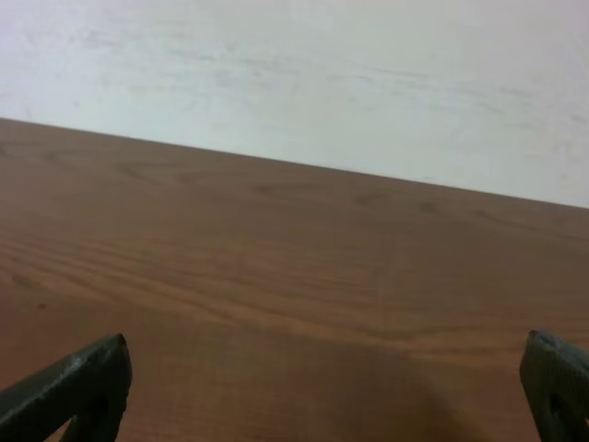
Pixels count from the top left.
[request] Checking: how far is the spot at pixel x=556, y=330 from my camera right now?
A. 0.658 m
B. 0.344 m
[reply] B
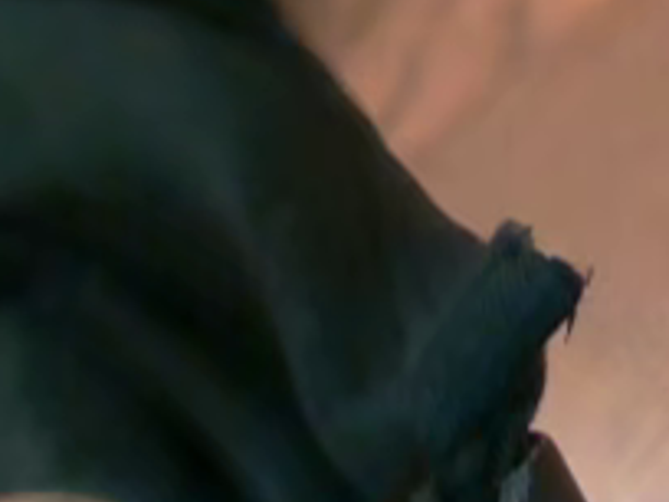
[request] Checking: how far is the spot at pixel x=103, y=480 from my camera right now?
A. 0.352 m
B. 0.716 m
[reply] A
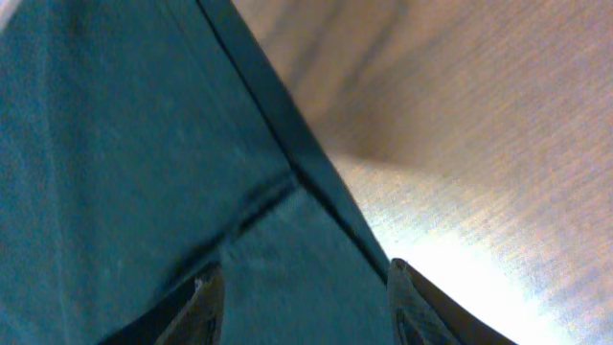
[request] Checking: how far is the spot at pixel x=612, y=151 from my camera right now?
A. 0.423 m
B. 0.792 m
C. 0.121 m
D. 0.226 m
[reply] C
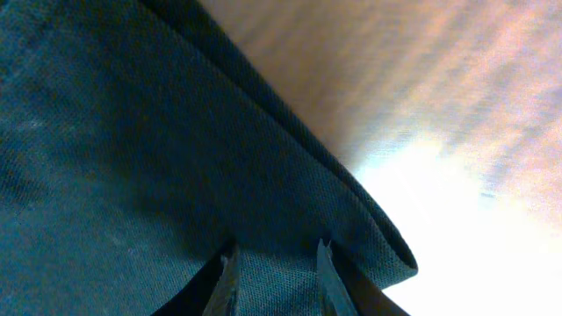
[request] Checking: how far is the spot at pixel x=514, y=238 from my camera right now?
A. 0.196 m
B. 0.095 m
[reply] B
